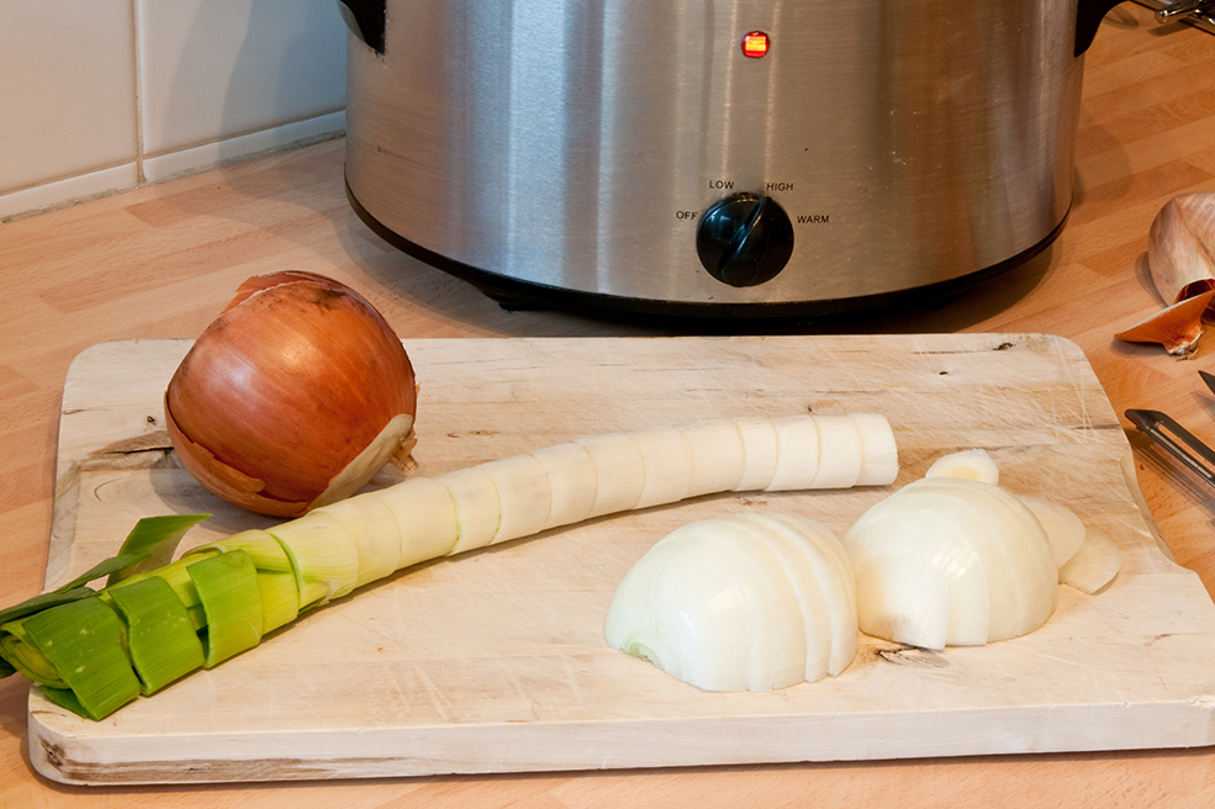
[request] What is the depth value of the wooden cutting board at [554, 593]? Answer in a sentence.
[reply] The camera's distance to the wooden cutting board at [554, 593] comes out to 77.7cm.
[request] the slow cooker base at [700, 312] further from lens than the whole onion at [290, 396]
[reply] Yes
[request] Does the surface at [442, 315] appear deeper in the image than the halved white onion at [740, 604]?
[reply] Yes
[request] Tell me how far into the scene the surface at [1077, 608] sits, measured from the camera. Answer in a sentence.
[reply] The surface at [1077, 608] appears at a camera distance of 77.8cm.
